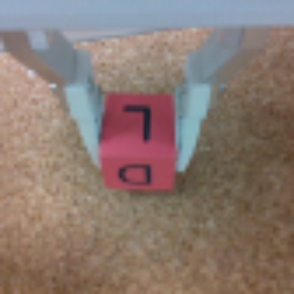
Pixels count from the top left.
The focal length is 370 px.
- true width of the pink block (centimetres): 3
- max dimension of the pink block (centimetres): 5
